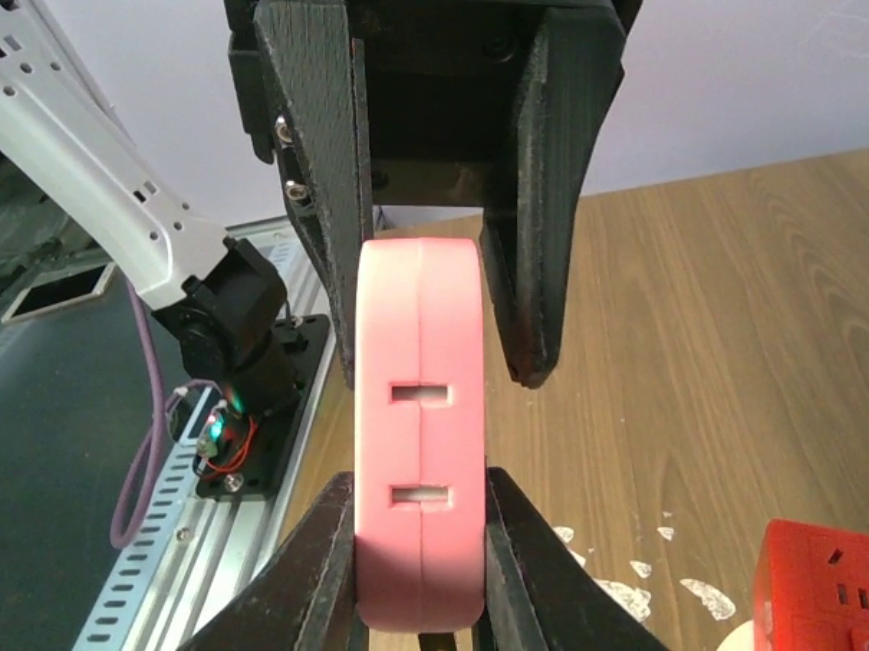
If this photo were cut into a left photo and a right photo, which one, left or right, would the red cube adapter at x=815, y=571 mostly fit into?
Right.
Tracing a straight line with your finger from the pink round socket toward the red cube adapter, do you move left or right?
Right.
If y counts upward from the bottom of the image, does min(y of the pink round socket, y of the red cube adapter) equal the y of the pink round socket?
No.
If the lens is focused on the pink round socket, should I tell the photographer to turn the focus nearer or farther to sharpen the red cube adapter?
Farther.
